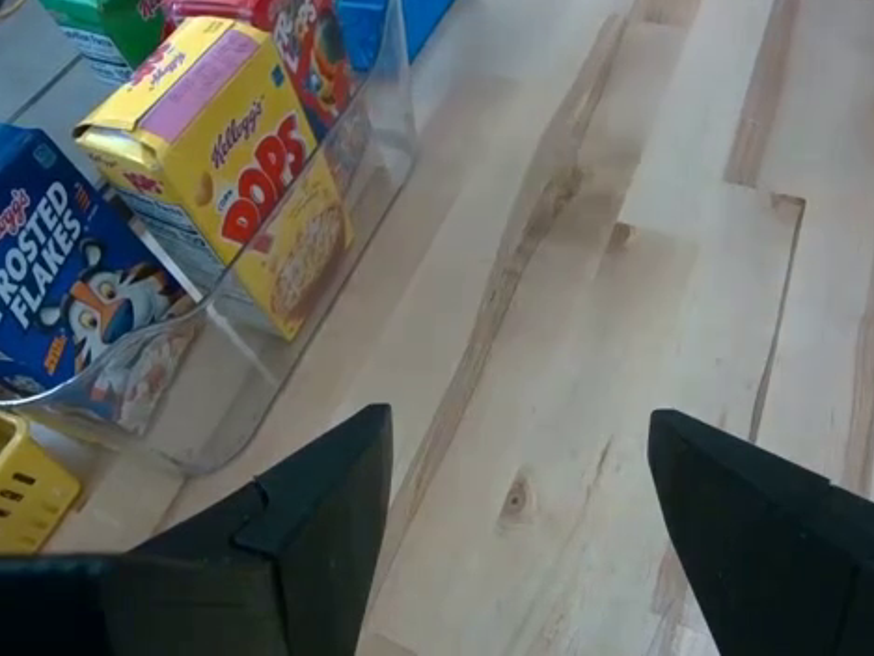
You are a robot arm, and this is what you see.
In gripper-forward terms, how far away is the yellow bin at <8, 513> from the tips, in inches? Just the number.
4.0
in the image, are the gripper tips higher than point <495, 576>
yes
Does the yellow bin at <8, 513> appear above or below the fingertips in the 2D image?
below
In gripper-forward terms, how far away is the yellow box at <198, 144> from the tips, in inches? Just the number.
4.8
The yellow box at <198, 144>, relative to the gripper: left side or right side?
left
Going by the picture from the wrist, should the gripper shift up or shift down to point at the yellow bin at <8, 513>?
down
